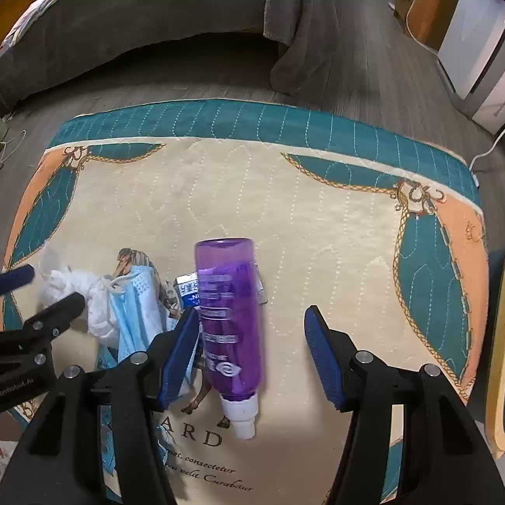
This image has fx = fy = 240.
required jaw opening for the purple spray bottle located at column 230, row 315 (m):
0.030
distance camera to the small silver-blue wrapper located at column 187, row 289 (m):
0.148
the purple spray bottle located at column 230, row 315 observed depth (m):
0.115
